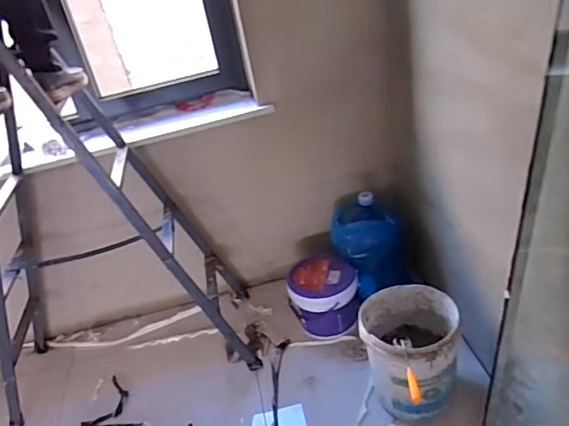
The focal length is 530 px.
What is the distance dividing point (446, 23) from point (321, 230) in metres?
1.116

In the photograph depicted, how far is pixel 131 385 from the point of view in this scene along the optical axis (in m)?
2.005

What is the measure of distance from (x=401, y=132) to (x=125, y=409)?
1.482m

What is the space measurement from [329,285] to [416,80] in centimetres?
81.2

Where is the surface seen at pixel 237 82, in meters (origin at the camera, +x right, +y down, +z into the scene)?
(-0.185, -0.510, 2.063)

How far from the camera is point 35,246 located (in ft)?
6.490

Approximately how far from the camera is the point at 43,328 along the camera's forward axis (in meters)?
2.230

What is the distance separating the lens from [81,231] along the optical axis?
203.7 cm

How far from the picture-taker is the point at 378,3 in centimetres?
185.9

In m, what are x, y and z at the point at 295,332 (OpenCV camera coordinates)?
(0.043, 0.477, 2.099)

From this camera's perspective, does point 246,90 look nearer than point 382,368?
No

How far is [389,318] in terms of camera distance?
5.901ft

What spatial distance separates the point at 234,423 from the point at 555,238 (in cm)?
118.6

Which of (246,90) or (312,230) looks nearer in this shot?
(246,90)

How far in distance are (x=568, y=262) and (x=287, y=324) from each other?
1.088 m

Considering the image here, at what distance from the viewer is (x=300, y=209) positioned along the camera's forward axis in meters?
2.339

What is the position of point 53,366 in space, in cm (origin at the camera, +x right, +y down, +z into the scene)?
(-94.9, 62.7, 211.3)

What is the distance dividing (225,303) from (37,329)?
31.89 inches

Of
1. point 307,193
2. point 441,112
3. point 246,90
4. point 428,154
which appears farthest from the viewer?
point 307,193

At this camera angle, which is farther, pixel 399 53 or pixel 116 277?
pixel 116 277

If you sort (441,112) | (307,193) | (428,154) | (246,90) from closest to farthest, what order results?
(441,112), (428,154), (246,90), (307,193)

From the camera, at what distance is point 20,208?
1.908 m

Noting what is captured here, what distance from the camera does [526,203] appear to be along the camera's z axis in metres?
1.166
